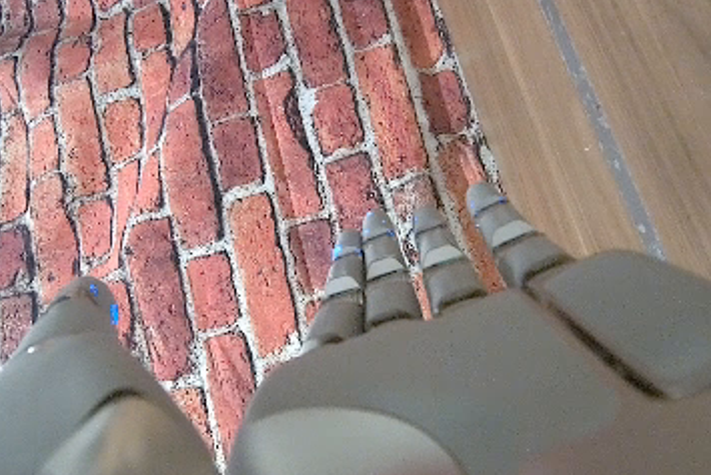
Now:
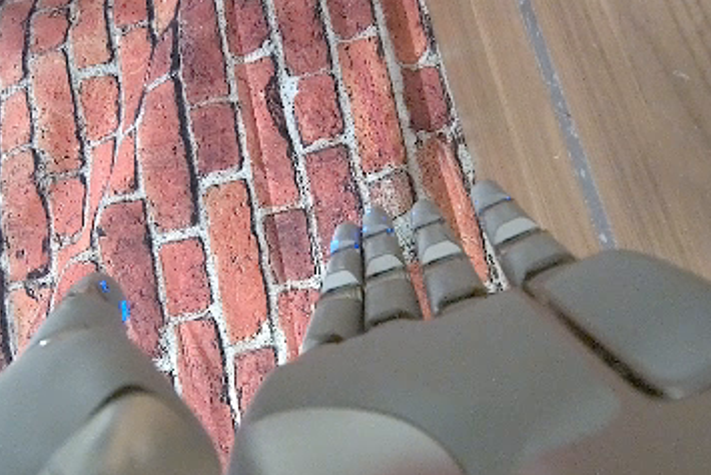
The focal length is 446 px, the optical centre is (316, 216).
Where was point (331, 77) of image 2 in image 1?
[349, 86]
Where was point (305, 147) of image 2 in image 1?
[325, 157]
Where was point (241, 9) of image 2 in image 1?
[257, 25]
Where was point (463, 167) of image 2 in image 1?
[486, 168]
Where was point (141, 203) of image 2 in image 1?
[167, 221]
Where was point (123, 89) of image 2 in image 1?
[145, 111]
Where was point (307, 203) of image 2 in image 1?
[330, 212]
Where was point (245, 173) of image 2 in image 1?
[267, 186]
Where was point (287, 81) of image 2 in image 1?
[305, 93]
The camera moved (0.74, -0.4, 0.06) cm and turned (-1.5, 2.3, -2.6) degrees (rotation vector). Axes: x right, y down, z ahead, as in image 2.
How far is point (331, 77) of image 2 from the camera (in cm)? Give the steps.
In image 1: (349, 86)
Lens distortion: small, but non-square pixels can throw off triangulation
Estimated depth ≈ 59.0 cm
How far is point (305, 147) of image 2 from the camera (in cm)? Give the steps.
In image 1: (325, 157)
Lens distortion: small
With the camera's turn undone = (325, 157) rotated by (1.5, -2.3, 2.6) degrees = (310, 145)
Shift in x = 310 − 305 = 5 px, too small to triangulate
Estimated depth ≈ 57.6 cm
